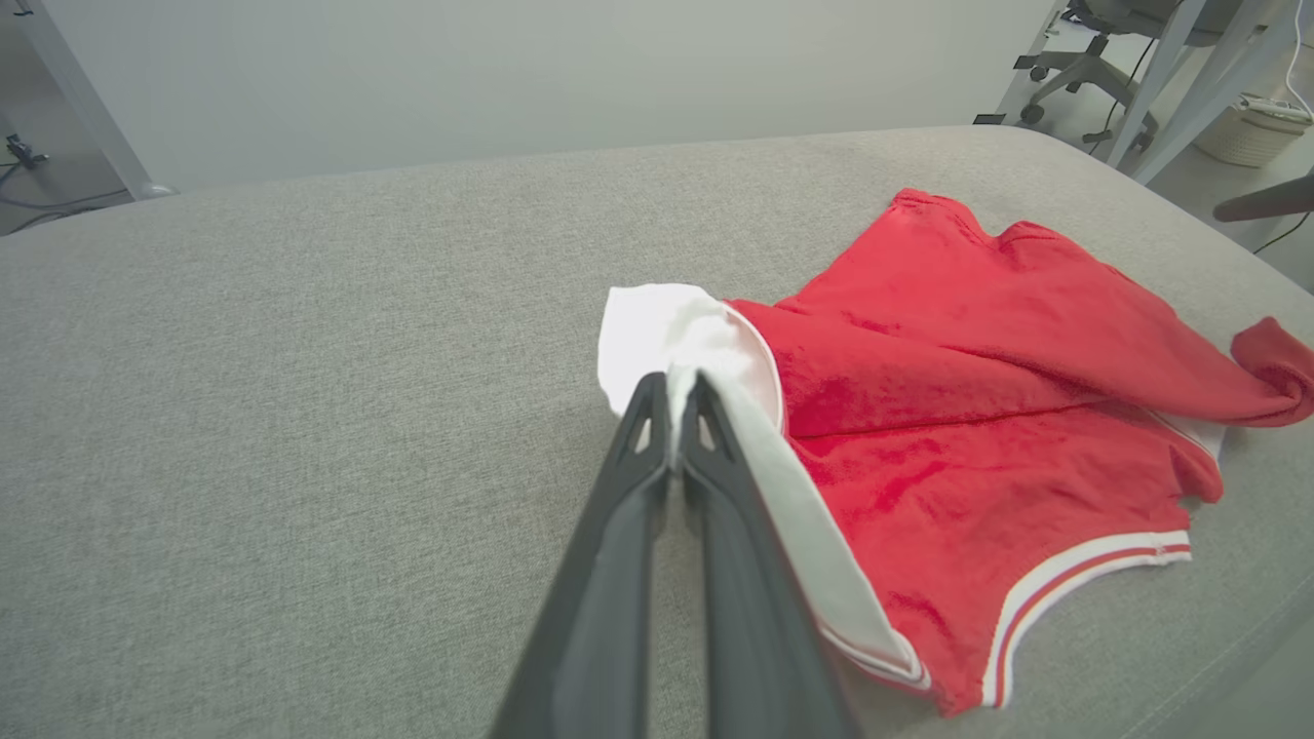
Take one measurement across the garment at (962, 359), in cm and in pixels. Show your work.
Real size ≈ 22.2 cm
Endpoints: (864, 234), (1126, 567)
Size in pixels = sqrt((1126 - 864)^2 + (567 - 234)^2) = 424 px
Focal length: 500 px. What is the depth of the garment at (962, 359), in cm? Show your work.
Distance from the camera = focal length * real size / size in pixels = 500 * 22.2 / 424 = 26.2 cm
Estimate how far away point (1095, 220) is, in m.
0.419
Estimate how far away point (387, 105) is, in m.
0.518
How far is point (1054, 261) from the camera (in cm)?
29.8
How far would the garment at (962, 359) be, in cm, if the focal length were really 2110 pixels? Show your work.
Distance from the camera = focal length * real size / size in pixels = 2110 * 22.2 / 424 = 110.5 cm
